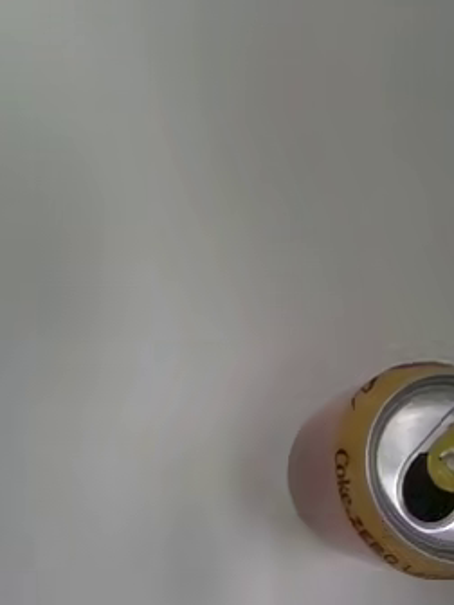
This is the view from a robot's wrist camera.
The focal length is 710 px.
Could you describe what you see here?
A drink can with a yellowish band around its top and a silver lid sits in the lower right corner, partly cut off by the edge of the view. The rest of the scene is a plain, pale grey surface with soft shading.
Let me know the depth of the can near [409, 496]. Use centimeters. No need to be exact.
It's about 21cm away.
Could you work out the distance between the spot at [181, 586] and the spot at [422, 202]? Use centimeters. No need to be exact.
Somewhere around 22cm.
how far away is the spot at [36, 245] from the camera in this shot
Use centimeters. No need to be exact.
The spot at [36, 245] sits about 36cm away.
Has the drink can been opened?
Yes, its mouth is open.
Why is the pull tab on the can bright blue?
It isn't blue; the tab is yellow.
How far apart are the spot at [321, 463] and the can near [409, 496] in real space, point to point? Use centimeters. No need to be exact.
About 4cm apart.
